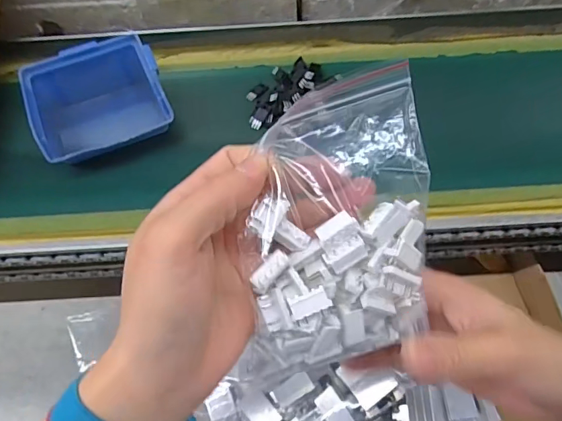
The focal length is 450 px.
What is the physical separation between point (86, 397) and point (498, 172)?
18.94 inches

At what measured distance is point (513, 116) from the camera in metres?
0.495

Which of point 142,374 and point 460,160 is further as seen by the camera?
point 460,160

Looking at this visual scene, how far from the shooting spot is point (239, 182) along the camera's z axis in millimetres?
192

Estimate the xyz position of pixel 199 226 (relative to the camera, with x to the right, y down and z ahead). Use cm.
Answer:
(-3.2, 0.7, 18.0)

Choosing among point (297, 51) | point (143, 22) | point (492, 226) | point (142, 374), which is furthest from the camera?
point (143, 22)

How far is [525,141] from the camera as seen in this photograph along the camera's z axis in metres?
0.498

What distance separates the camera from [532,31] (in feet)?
1.390

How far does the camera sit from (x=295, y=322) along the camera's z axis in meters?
0.204

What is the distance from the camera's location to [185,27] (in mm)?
481

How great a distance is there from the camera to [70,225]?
0.338 m

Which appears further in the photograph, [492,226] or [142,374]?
[492,226]

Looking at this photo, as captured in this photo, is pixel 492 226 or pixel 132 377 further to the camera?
pixel 492 226

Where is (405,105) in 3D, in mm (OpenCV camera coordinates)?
(57, -48, 206)

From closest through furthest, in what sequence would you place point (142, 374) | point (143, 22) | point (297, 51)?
point (142, 374), point (297, 51), point (143, 22)

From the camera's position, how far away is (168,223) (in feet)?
0.580

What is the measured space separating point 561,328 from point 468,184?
196 mm

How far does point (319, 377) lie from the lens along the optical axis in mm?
366

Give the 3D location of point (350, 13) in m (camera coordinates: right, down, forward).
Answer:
(0.075, -0.212, 0.488)

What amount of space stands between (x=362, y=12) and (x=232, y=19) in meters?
0.139

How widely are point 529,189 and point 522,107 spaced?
0.637ft

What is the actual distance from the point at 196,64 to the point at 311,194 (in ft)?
0.907

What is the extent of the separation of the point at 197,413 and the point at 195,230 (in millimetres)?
234
